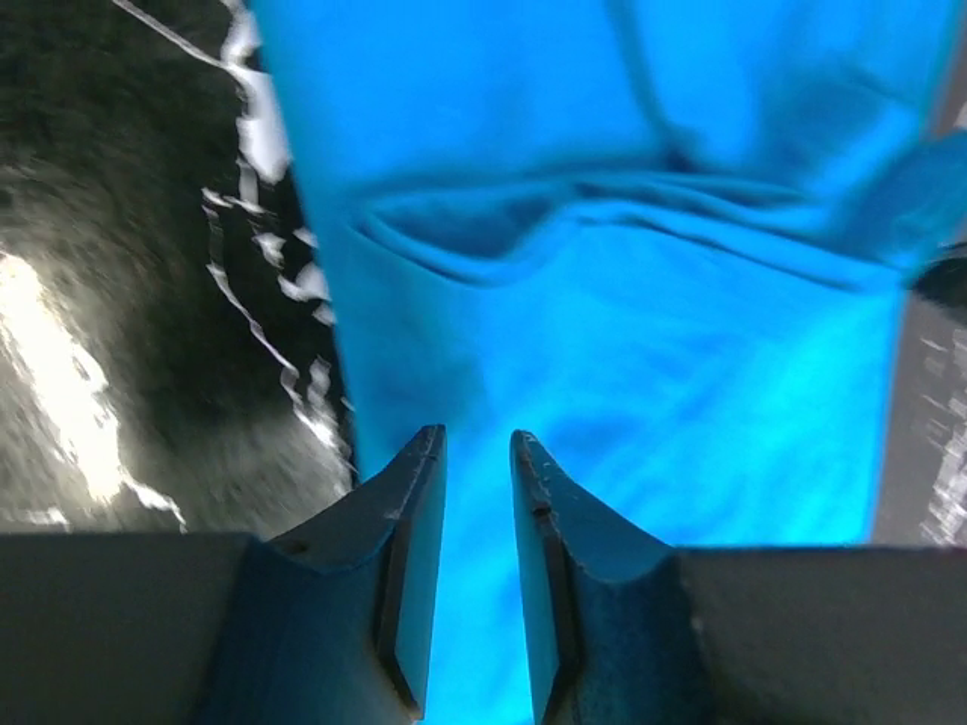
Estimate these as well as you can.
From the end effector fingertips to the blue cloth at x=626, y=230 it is 2.7 inches.
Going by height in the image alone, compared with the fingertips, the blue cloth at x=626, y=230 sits higher.
